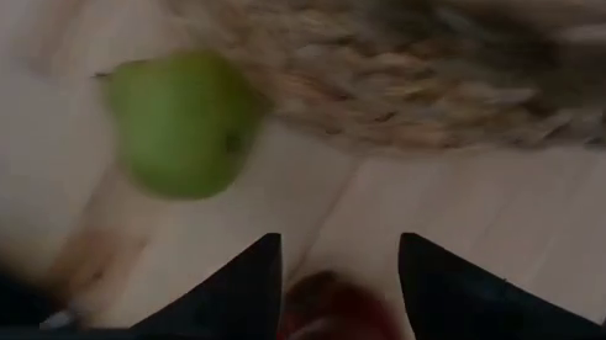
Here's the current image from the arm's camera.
The camera is separated from point (494, 287) by 7.2 cm.
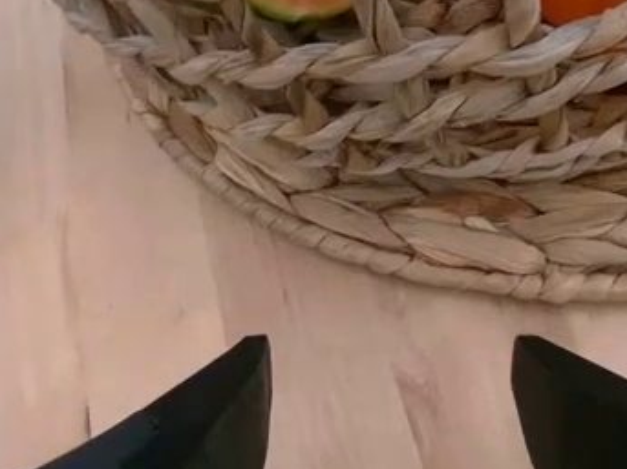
The camera is separated from point (381, 340) by 17.0 cm.
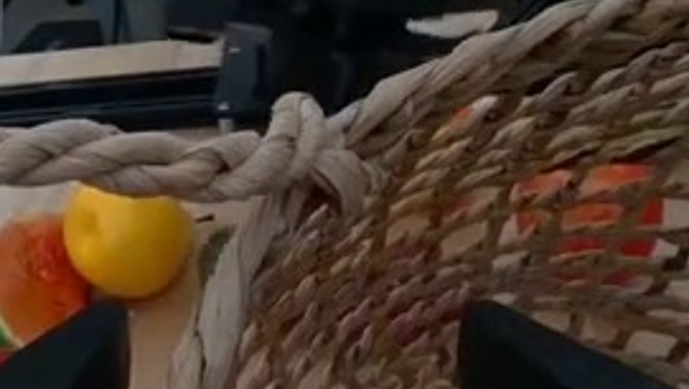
The camera is separated from point (649, 225) by 32.5 cm.
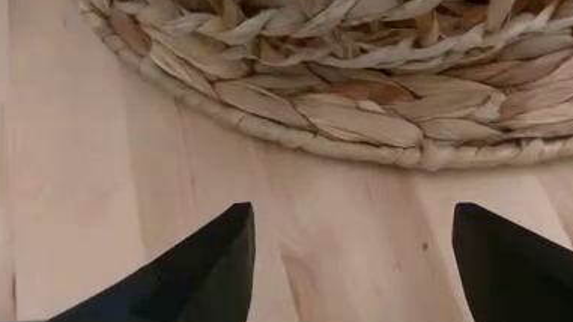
The camera is separated from point (17, 208) by 18.5 cm.
